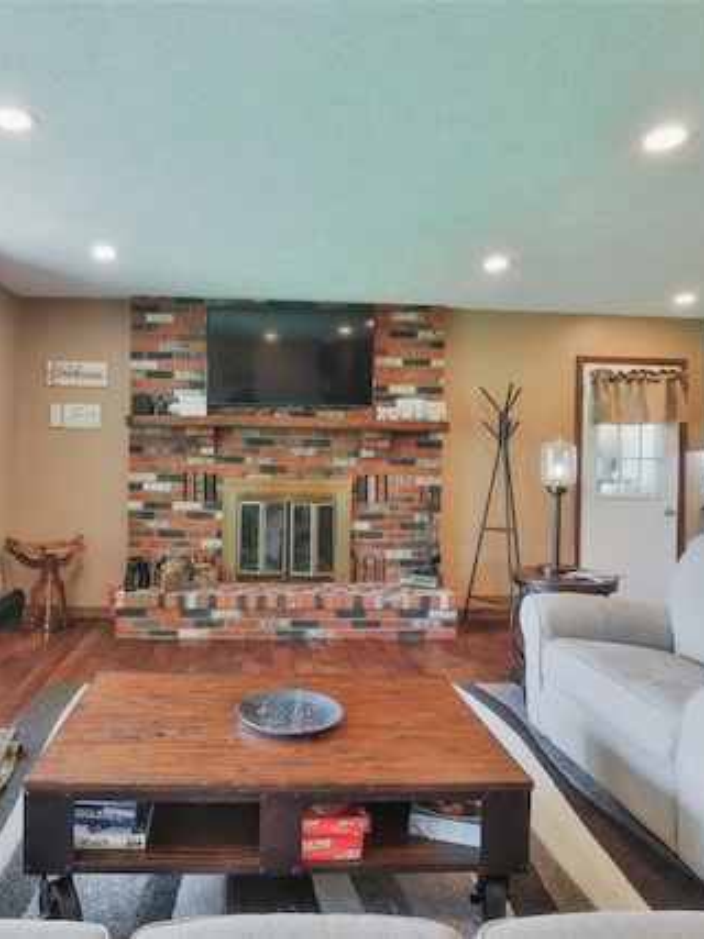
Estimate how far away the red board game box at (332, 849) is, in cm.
141.1
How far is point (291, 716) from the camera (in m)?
1.72
